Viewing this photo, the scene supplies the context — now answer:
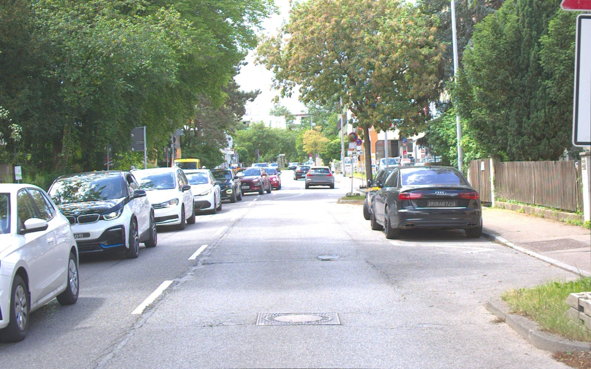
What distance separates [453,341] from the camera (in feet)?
29.3

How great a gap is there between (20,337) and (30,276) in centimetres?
69

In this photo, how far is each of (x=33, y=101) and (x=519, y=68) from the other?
57.9 feet

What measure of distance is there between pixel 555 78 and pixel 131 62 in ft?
57.8

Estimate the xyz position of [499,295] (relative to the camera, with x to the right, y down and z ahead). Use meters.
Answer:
(2.37, 1.31, 12.10)

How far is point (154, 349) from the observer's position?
8921 mm

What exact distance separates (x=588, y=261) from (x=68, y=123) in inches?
1097

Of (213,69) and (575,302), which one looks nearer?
(575,302)

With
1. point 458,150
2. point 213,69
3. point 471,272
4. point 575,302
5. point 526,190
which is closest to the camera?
point 575,302

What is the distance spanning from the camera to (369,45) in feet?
128

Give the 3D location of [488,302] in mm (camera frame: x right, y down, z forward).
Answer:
(2122, 1311, 11474)

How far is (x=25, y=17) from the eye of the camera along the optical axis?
37243mm

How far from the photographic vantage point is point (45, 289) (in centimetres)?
1027

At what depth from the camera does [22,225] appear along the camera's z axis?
1021 cm

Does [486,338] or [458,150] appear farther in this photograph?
[458,150]

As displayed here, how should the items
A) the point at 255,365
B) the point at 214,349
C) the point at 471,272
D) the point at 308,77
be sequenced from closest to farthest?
the point at 255,365, the point at 214,349, the point at 471,272, the point at 308,77

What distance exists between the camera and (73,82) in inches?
1699

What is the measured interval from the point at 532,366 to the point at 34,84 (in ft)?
111

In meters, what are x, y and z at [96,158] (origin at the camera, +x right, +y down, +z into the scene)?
(-9.85, -1.09, 52.76)

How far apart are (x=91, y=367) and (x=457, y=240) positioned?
13.5 meters

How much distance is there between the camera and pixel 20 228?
10065 millimetres

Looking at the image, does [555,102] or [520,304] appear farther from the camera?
[555,102]

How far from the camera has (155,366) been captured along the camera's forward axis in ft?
26.7
